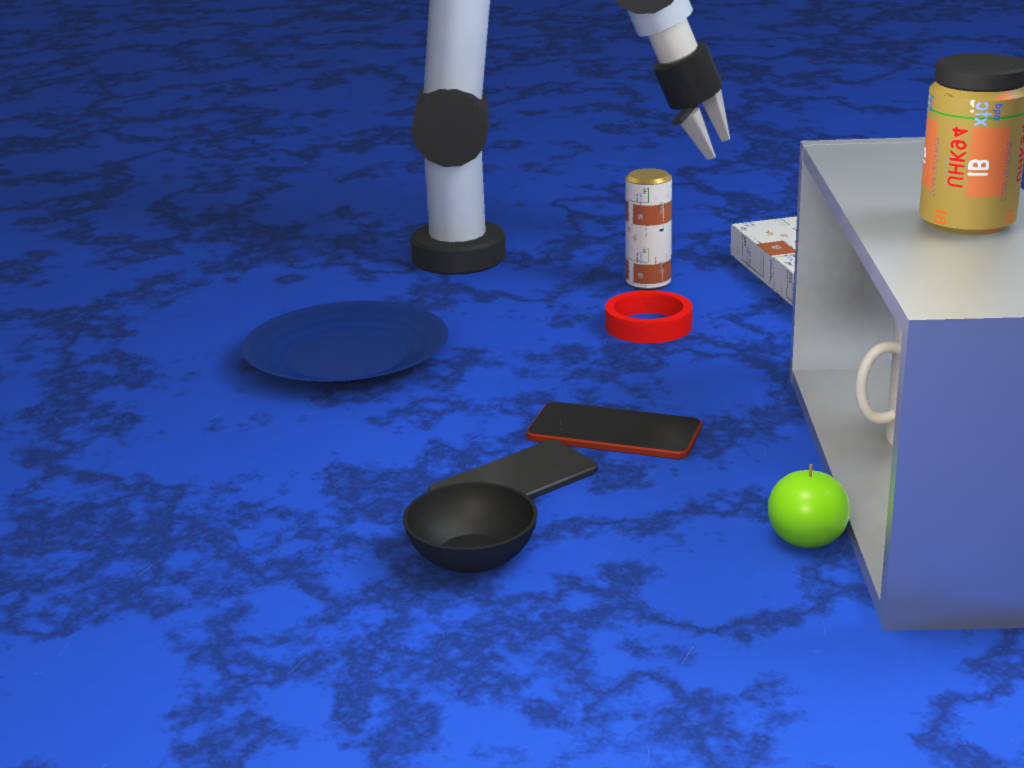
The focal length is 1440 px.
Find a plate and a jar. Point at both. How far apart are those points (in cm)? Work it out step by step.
Plate: pixel (345, 341), depth ≈ 156.7 cm
Jar: pixel (974, 144), depth ≈ 106.0 cm
Difference in the image plane ≈ 53.7 cm
Depth difference = 156.7 - 106.0 = 50.7 cm
Distance = √(difference in the image plane² + depth difference²) = √(53.7² + 50.7²) = 73.9 cm
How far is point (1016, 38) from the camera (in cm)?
286.8
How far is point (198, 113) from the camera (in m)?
2.553
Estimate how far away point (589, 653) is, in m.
1.034
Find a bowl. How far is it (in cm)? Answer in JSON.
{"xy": [470, 525], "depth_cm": 118.8}
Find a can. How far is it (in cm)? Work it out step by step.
Pixel: (648, 228)
Edges: (648, 168), (648, 289)
Size in the image = 289 - 168 = 121 px
True size ≈ 13.9 cm
Depth = focal length · true size / size in the image = 1440 · 13.9 / 121 = 165.4 cm
